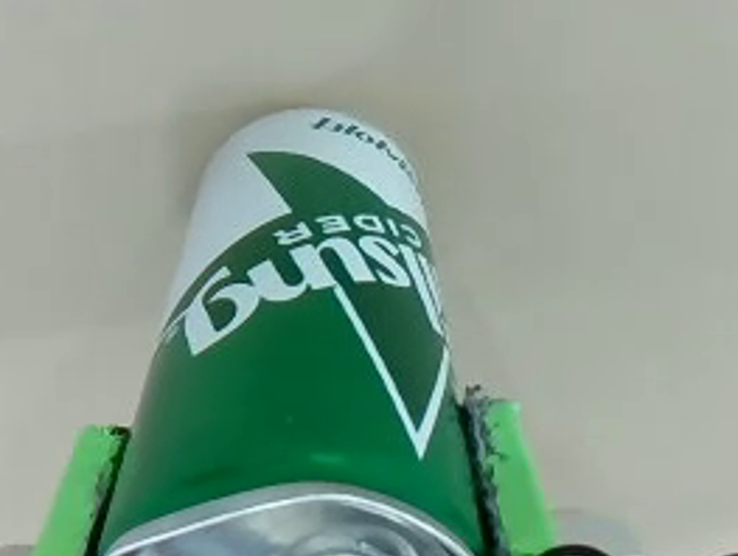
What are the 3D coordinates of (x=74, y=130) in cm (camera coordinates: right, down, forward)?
(-7.2, -3.5, 23.5)

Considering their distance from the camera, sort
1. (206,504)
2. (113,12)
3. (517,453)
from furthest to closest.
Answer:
(113,12), (517,453), (206,504)

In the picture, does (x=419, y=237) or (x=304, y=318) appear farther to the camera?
(x=419, y=237)

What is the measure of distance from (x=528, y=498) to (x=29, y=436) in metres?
0.194

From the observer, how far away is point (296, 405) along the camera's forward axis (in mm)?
117

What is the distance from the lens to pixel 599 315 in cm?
26.7

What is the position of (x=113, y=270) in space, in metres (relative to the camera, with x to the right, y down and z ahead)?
(-0.066, -0.001, 0.253)

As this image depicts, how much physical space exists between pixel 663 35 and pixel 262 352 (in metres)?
0.151

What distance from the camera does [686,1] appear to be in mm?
229

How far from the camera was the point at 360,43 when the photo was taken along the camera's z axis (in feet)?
0.753

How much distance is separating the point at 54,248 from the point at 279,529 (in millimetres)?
161

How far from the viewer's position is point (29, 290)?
0.255 m

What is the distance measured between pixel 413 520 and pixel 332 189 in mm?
81

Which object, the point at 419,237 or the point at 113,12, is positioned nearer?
the point at 419,237

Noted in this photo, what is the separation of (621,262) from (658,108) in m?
0.043

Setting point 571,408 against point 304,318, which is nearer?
point 304,318

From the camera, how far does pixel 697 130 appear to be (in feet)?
0.801

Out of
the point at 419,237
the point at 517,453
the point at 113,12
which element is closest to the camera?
the point at 517,453

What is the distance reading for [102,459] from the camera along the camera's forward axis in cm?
13.3

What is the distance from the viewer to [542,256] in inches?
10.14

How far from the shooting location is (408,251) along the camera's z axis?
16.7cm

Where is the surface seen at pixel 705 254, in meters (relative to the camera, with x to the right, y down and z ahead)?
(0.091, -0.005, 0.260)

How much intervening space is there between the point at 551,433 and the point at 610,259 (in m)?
0.056
